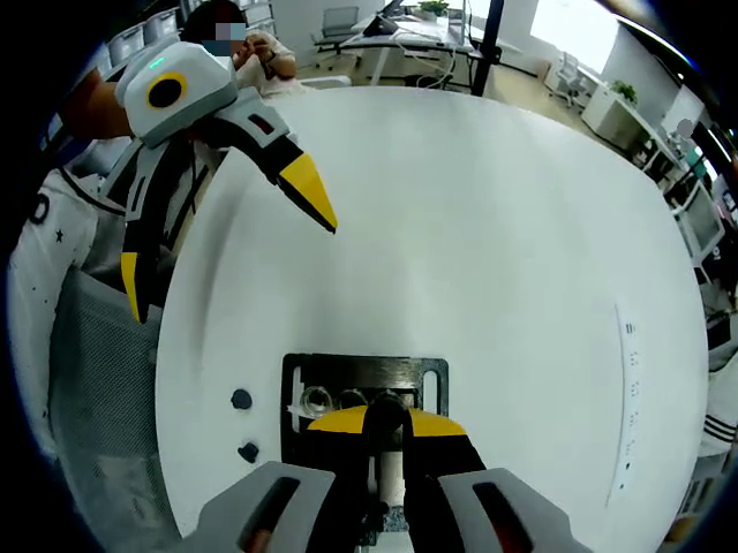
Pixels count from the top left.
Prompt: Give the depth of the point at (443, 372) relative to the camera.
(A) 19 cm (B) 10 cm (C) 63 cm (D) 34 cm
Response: A

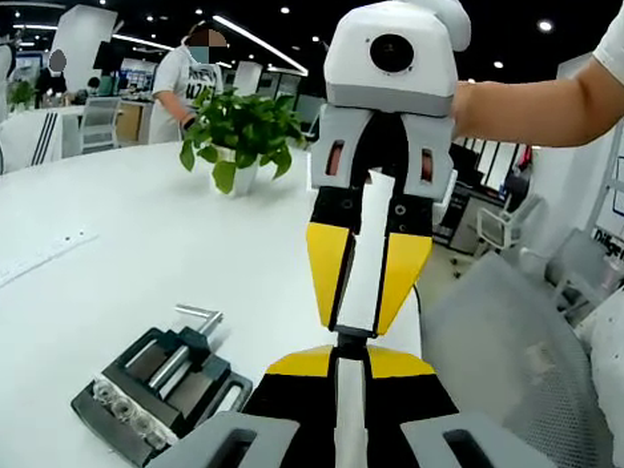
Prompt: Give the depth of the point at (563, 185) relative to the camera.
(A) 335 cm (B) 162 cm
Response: B

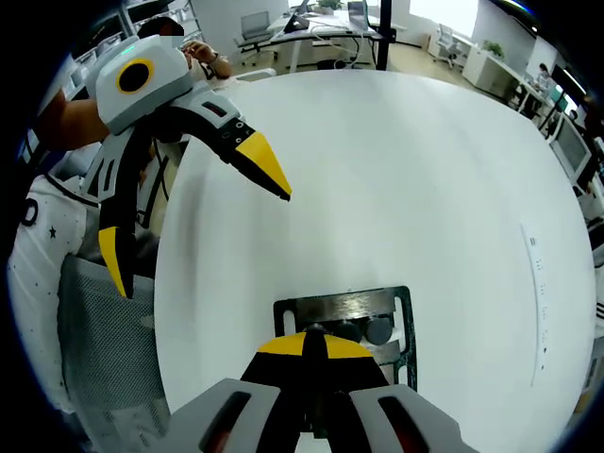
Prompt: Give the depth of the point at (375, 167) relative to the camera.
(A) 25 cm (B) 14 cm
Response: A

